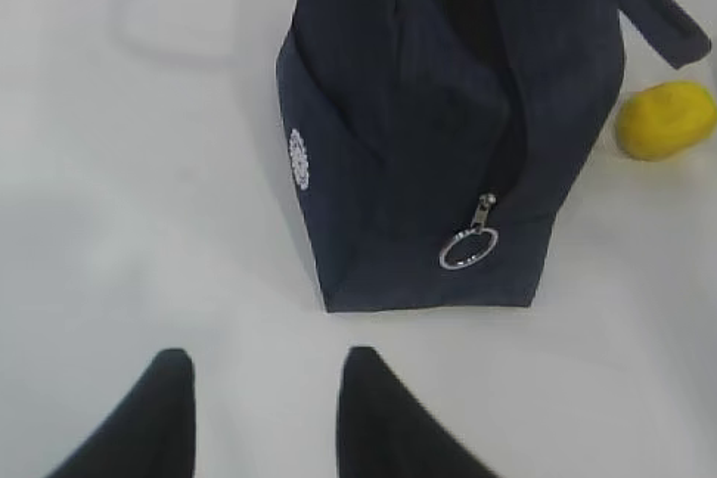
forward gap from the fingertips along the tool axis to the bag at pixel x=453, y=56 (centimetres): 21.5
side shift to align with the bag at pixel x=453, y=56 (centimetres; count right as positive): +8.3
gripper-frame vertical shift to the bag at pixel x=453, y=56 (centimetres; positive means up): +2.2
